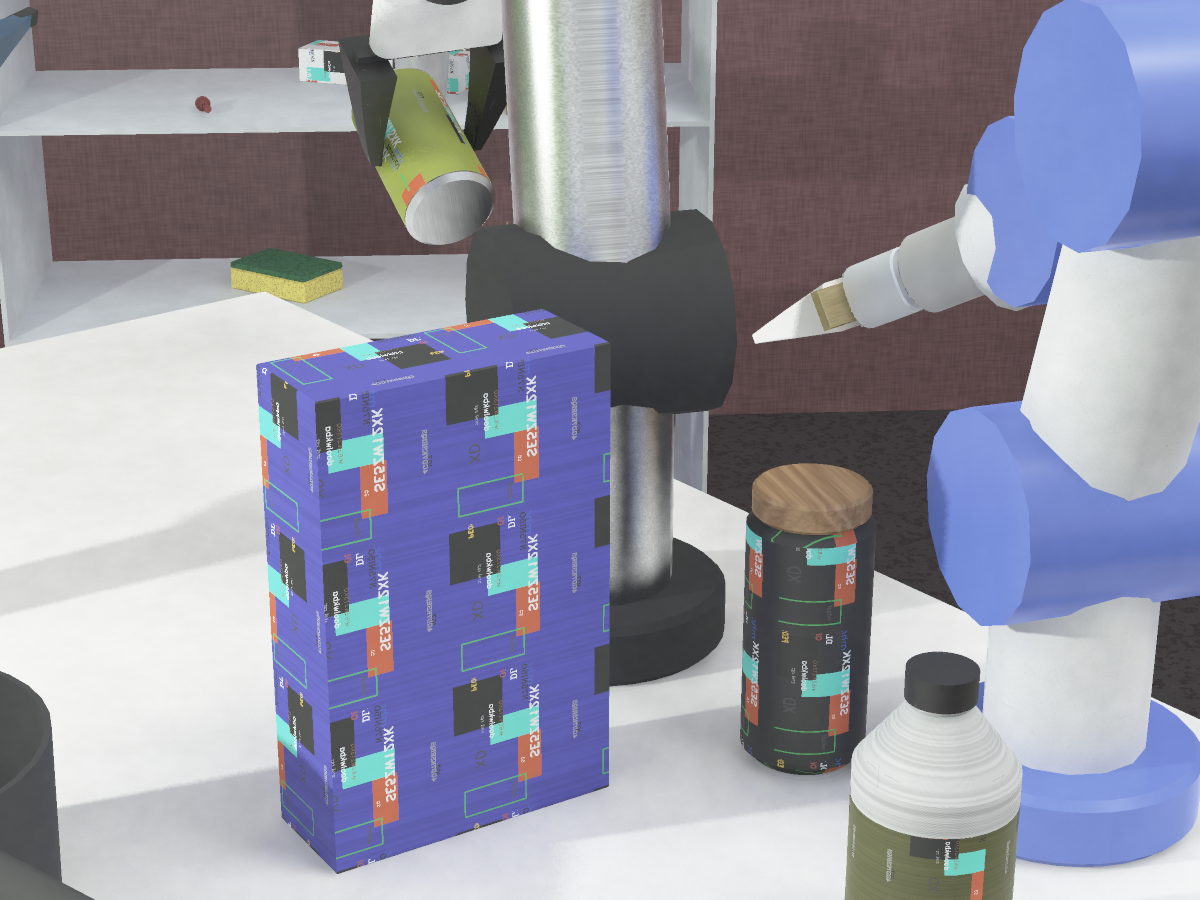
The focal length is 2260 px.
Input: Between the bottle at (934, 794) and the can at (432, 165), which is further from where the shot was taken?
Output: can
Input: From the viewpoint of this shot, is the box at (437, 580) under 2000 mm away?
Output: yes
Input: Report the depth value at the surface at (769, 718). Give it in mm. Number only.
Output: 1113
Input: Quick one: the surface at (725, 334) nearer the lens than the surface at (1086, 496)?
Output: no
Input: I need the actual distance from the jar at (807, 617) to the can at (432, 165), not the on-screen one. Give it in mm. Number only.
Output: 564
